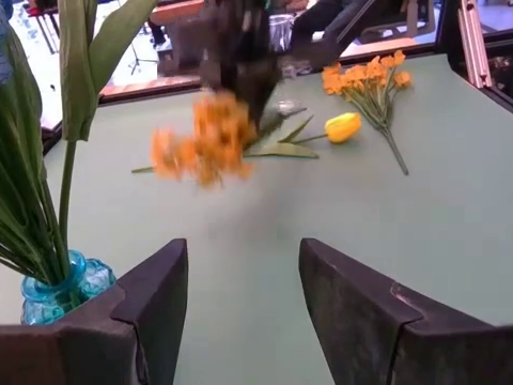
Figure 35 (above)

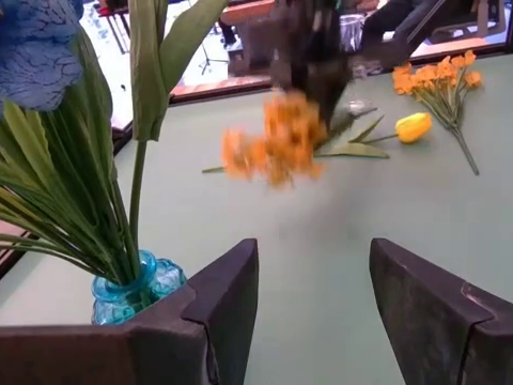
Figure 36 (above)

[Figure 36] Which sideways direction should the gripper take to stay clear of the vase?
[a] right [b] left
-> [a] right
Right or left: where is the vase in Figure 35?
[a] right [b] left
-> [b] left
